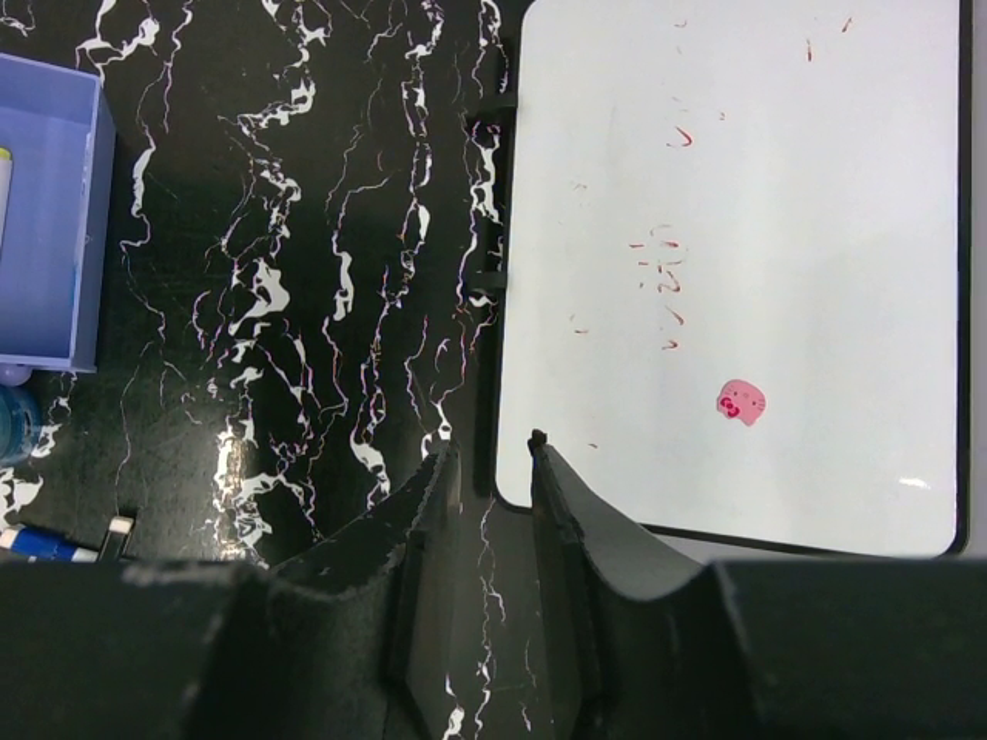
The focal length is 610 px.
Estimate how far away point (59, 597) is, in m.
0.033
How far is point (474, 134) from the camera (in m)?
0.502
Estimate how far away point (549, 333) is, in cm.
45.5
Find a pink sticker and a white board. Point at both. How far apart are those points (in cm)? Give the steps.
Pink sticker: pixel (742, 401), depth ≈ 37.9 cm
White board: pixel (734, 199), depth ≈ 39.2 cm
Gap in the image plane ≈ 13.1 cm
Depth gap = 39.2 − 37.9 = 1.3 cm
Total distance = √(gap in the image plane² + depth gap²) = √(13.1² + 1.3²) = 13.2 cm
